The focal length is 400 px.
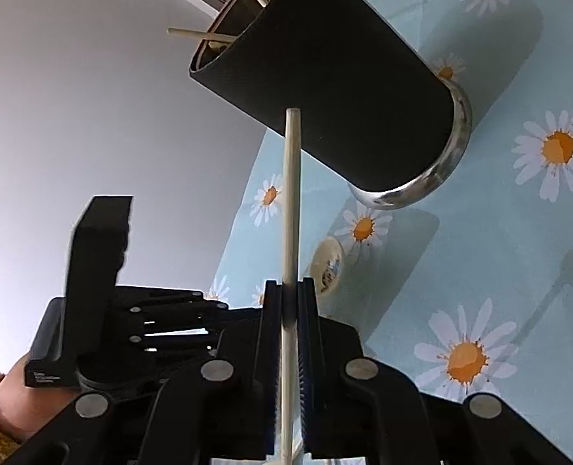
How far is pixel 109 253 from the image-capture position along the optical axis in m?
0.191

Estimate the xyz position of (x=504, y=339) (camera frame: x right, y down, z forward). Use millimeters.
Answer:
(114, 59, 184)

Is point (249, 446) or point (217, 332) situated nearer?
point (249, 446)

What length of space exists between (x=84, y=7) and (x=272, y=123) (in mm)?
1516

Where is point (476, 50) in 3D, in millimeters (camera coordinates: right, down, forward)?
(152, -141, 269)

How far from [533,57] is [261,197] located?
0.308 m

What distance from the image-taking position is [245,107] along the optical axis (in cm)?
23.3

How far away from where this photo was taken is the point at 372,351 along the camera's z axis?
0.249 metres

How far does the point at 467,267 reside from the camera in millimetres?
219

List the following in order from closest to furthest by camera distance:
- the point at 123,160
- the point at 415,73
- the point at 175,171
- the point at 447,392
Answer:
1. the point at 447,392
2. the point at 415,73
3. the point at 123,160
4. the point at 175,171

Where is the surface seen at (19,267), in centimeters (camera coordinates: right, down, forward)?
(-90.1, 13.8, 114.1)

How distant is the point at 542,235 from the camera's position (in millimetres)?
187

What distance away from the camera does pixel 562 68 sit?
20.1 cm

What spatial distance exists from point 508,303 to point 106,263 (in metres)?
0.212

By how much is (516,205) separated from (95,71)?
1512mm

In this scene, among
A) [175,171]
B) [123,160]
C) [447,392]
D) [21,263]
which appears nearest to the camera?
[447,392]

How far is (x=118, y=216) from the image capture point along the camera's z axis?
205 millimetres

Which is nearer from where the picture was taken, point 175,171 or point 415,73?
point 415,73

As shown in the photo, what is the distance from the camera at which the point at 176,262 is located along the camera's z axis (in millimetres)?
1511

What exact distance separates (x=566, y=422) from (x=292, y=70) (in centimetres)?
22.6

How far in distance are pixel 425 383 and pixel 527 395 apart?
0.207ft

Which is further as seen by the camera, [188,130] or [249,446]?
[188,130]

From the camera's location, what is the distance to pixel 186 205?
1.546 meters
